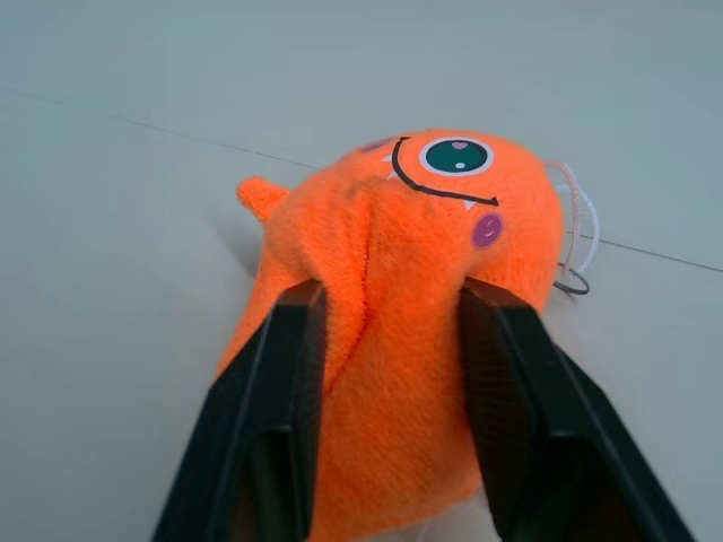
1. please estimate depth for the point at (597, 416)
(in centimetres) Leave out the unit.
6.1
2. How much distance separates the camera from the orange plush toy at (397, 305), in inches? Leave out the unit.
3.5
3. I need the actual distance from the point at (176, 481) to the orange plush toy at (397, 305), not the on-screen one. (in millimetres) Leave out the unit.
49
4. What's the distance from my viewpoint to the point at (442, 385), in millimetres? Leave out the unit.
85
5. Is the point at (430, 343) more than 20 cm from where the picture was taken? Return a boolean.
False
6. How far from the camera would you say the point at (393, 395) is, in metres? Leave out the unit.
0.085
